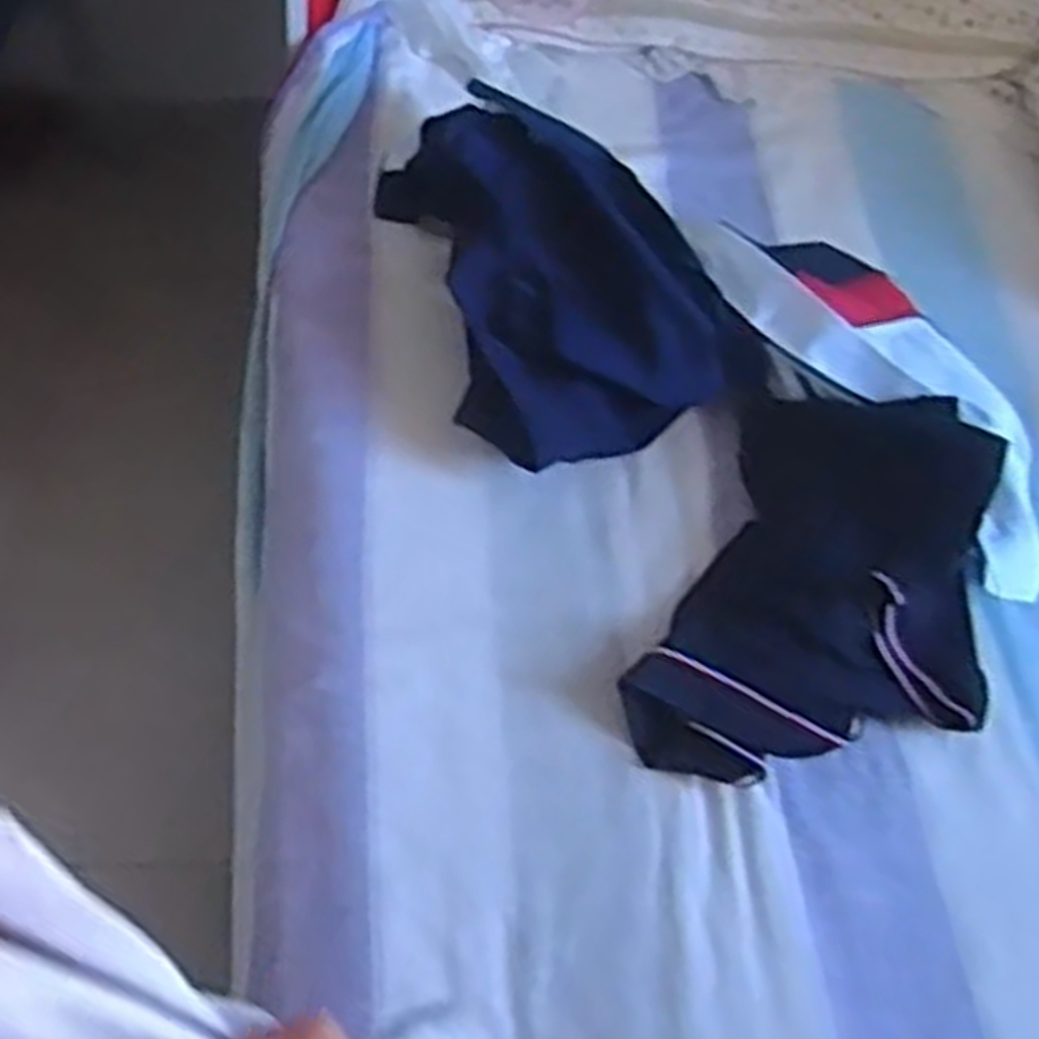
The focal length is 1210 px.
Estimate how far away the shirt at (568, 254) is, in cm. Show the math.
Endpoints: (423, 122), (648, 444)
Physical size: about 35.0 cm
Size in pixels = sqrt((648 - 423)^2 + (444 - 122)^2) = 393 px
Depth = focal length * physical size / size in pixels = 1210 * 35.0 / 393 = 107.8 cm
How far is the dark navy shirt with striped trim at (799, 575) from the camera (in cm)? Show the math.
Endpoints: (618, 685), (986, 685)
Physical size: about 27.8 cm
Size in pixels = 986 - 618 = 368 px
Depth = focal length * physical size / size in pixels = 1210 * 27.8 / 368 = 91.4 cm
